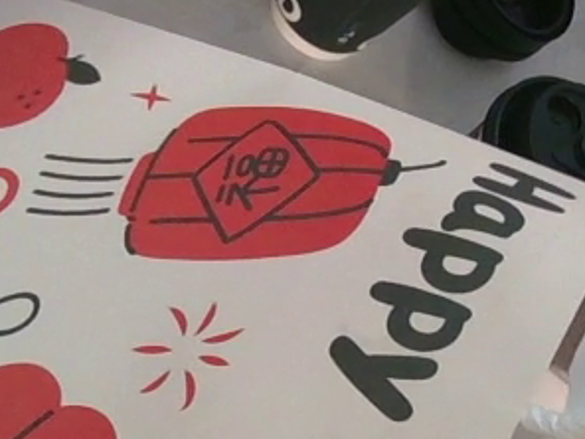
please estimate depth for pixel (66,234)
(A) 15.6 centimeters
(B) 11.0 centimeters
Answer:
A
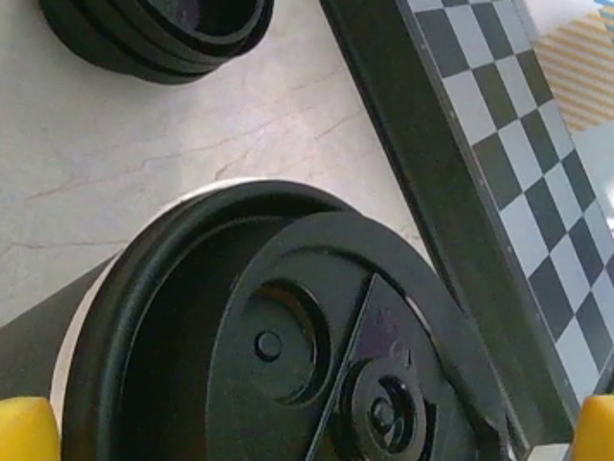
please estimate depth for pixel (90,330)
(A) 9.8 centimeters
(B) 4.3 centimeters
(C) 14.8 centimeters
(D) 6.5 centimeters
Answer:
A
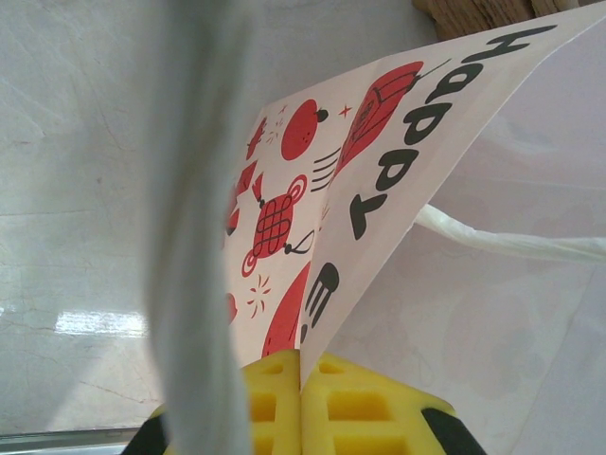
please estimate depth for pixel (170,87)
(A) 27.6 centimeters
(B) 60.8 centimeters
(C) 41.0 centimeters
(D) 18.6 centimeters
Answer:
A
